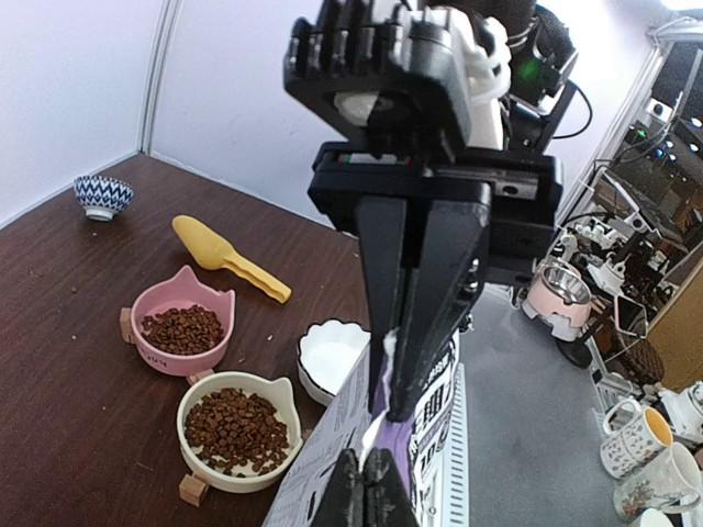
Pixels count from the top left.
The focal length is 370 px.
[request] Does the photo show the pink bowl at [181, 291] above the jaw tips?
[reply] Yes.
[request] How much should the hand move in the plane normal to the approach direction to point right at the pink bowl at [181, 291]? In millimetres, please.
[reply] The gripper should go 241 millimetres to the left and 117 millimetres down.
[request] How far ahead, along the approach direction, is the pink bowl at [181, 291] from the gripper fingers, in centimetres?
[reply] Approx. 33.4 centimetres.
